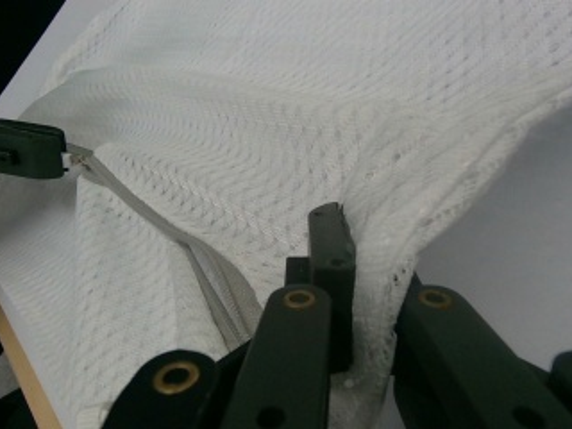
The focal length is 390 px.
Please estimate how far the zipper located at <151, 211> lies from the surface at <59, 213>.

11.4 centimetres

Tell which is farther away: the surface at <272, 75> or the surface at <297, 338>.

the surface at <272, 75>

What's the camera's distance to the zipper located at <151, 211>?

20.5 centimetres

Which would the camera see as farther away: the surface at <59, 213> or the surface at <269, 99>?

the surface at <59, 213>

